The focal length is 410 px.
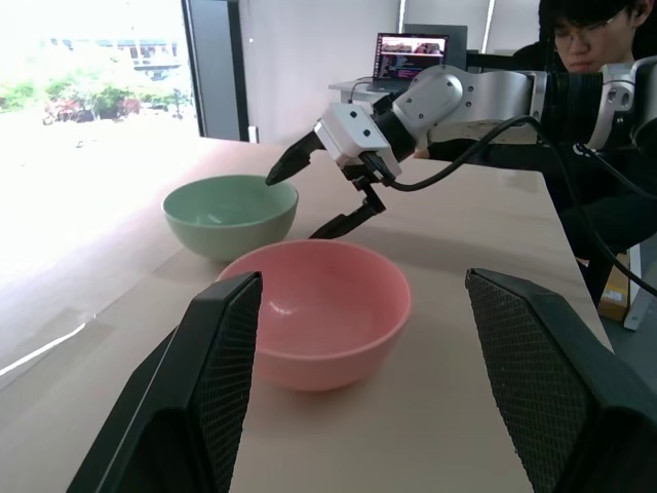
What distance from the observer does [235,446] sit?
7.8cm

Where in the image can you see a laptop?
(411,58)

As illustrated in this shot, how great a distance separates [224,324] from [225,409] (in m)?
0.015

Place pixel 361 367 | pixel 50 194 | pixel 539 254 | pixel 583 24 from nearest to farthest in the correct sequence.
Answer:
1. pixel 361 367
2. pixel 539 254
3. pixel 50 194
4. pixel 583 24

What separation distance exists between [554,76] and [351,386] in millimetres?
292

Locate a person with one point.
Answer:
(596, 62)

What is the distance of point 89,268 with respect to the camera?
1.338 ft

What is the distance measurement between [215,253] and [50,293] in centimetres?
15.7

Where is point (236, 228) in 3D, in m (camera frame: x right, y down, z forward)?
(-0.081, -0.017, 0.359)

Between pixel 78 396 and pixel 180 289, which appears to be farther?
pixel 180 289

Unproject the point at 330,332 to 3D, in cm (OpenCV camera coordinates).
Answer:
(0.1, 6.4, 30.8)

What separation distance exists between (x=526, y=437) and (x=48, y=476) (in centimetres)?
25.7

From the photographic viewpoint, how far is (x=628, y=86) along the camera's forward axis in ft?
1.006

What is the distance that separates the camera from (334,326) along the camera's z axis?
31.2 centimetres

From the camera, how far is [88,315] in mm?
341

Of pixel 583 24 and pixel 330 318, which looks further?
pixel 583 24

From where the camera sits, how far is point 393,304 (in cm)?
29.1

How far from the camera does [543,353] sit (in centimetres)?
6.8

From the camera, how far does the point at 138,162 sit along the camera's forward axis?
0.706m
